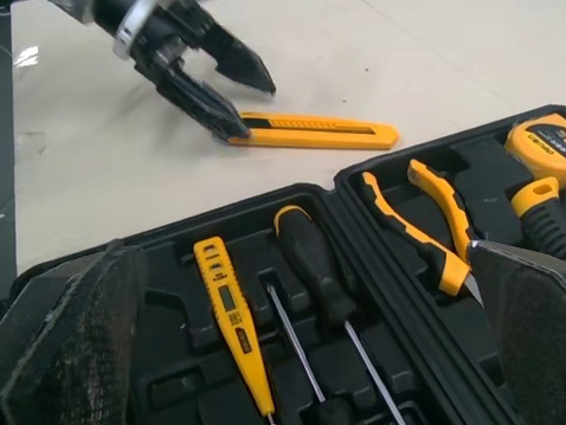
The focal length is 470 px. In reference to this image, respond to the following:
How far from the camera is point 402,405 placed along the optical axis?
21.0 cm

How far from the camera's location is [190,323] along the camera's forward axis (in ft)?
0.785

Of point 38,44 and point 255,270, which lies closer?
point 255,270

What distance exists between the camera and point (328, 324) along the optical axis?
9.23 inches

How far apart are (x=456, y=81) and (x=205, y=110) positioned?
23.1cm

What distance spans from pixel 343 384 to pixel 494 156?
0.609 ft

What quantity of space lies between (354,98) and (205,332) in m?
0.255

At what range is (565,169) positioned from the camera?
288 millimetres

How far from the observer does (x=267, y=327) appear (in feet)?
0.794

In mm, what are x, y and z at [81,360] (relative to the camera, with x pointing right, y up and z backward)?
(-28, -21, -64)

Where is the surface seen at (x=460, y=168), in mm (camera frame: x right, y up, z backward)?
(119, 29, -314)

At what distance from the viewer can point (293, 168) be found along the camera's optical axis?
346mm

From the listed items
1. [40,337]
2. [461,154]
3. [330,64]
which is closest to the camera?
[40,337]

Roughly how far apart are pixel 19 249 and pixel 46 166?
0.283 ft

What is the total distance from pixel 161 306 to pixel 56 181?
0.161 meters

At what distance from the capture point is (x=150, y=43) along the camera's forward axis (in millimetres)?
325

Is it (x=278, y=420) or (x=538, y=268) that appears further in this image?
(x=278, y=420)

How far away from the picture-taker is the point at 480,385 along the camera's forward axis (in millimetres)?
202

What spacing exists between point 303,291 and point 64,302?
0.621ft

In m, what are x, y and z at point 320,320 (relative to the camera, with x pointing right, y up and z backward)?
(0.019, -0.056, -0.241)

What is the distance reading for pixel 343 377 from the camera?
0.216 meters

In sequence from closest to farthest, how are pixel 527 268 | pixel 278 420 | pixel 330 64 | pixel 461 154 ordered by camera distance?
1. pixel 527 268
2. pixel 278 420
3. pixel 461 154
4. pixel 330 64

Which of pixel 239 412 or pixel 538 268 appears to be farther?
pixel 239 412
